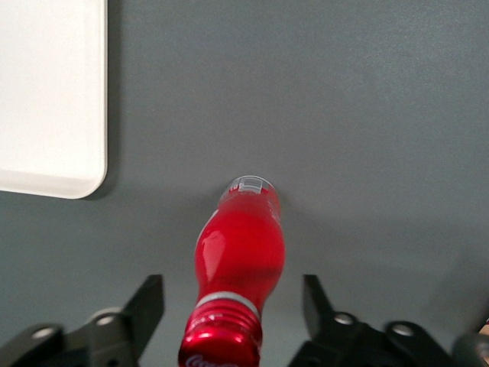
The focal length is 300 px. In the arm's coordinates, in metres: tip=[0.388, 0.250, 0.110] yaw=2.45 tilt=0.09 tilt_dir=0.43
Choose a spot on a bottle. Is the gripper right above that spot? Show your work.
Bottle: pixel (238, 263)
Going straight down, the gripper lands at: (243, 212)
Error right in the picture ≈ 0.006 m
Error up in the picture ≈ 0.016 m (measured parallel to the ground, though from here the point appears below the landing spot)
Picture right, in the arm's axes = (cos(yaw), sin(yaw)) = (cos(2.45), sin(2.45)) = (-0.770, 0.638)
Picture up, in the arm's axes = (-sin(yaw), cos(yaw)) = (-0.638, -0.770)
Move = error right × picture right + error up × picture up = 0.006 × (-0.770, 0.638) + 0.016 × (-0.638, -0.770) = (-0.015, -0.008) m
Goal = tip + move = (0.388, 0.250) + (-0.015, -0.008) = (0.373, 0.242) m
Distance to move = √((-0.015)² + (-0.008)²) = 0.017 m
Lined up (within 0.02 m)? 0.017 < 0.02, so yes
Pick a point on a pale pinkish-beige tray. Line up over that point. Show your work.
Pale pinkish-beige tray: pixel (45, 100)
Going straight down, the gripper lands at: (243, 212)
Error right in the picture ≈ -0.175 m
Error up in the picture ≈ 0.108 m
Picture right, in the arm's axes = (cos(yaw), sin(yaw)) = (cos(2.45), sin(2.45)) = (-0.770, 0.638)
Picture up, in the arm's axes = (-sin(yaw), cos(yaw)) = (-0.638, -0.770)
Move = error right × picture right + error up × picture up = -0.175 × (-0.770, 0.638) + 0.108 × (-0.638, -0.770) = (0.066, -0.195) m
Goal = tip + move = (0.388, 0.250) + (0.066, -0.195) = (0.454, 0.055) m
Distance to move = √(0.066² + (-0.195)²) = 0.206 m
Lined up before moving (within 0.02 m)? 0.206 ≥ 0.02, so no
